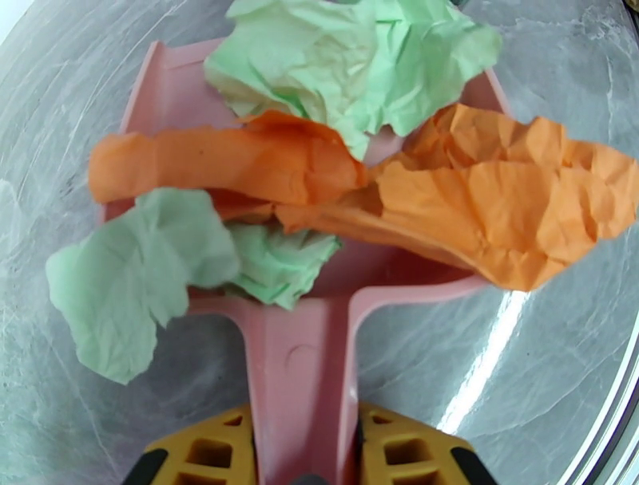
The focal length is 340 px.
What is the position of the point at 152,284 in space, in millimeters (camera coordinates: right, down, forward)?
(-37, 8, 71)

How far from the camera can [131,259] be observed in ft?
0.246

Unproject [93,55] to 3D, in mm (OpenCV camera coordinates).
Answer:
(-144, -128, 152)

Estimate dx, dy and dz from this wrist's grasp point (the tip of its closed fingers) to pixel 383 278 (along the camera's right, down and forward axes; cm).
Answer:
(1.8, -4.0, 0.8)

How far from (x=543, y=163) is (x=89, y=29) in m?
0.284

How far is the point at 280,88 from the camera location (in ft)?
0.287

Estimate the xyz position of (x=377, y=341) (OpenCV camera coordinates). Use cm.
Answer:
(2.1, 3.0, 10.7)

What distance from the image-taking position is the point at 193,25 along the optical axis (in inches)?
5.50

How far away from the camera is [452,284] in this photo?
7.2 centimetres

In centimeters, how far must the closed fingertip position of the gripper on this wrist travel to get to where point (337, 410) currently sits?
2.7

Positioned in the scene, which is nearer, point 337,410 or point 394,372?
point 337,410

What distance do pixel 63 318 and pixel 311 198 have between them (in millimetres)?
138

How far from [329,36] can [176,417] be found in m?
0.141

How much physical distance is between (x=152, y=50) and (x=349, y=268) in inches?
5.27

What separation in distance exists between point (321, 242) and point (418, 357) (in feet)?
0.178

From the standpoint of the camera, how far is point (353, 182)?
78 millimetres

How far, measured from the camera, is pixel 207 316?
4.58 inches

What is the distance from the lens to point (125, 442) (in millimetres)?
113

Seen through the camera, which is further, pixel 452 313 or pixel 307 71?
pixel 452 313

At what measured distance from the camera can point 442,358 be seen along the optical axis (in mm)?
103

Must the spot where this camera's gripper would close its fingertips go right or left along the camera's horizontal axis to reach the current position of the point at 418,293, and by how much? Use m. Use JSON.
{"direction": "right", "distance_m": 0.022}

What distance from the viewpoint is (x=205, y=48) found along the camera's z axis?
12.9 centimetres

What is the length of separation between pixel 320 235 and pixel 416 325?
0.160 feet

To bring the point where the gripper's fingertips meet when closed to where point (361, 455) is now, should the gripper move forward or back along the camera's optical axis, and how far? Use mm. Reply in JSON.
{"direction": "back", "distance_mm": 25}

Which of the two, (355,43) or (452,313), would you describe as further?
(452,313)
